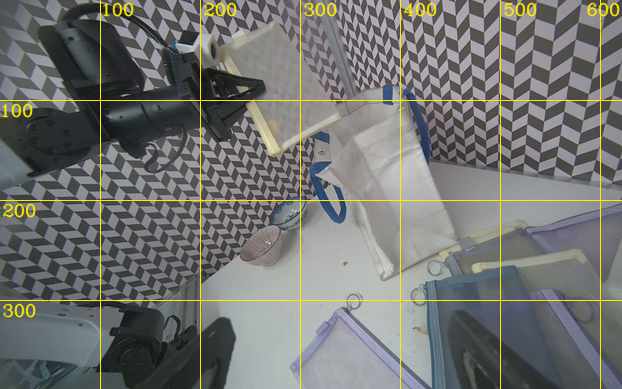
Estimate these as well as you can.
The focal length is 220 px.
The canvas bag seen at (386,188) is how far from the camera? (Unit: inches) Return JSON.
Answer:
{"answer_in": 12.8}
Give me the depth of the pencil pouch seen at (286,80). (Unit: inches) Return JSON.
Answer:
{"answer_in": 12.8}
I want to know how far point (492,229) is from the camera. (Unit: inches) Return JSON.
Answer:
{"answer_in": 14.7}
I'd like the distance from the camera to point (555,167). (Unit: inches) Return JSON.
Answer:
{"answer_in": 15.9}
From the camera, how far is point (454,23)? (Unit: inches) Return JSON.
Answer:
{"answer_in": 16.3}
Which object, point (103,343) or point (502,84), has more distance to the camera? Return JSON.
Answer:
{"answer": "point (502,84)"}
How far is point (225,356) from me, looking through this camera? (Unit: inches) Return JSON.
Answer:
{"answer_in": 3.2}
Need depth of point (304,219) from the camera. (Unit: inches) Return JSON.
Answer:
{"answer_in": 25.3}
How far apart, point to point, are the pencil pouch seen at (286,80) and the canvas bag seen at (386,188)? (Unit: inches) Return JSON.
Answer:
{"answer_in": 8.4}
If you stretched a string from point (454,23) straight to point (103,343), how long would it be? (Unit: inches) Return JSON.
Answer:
{"answer_in": 30.7}
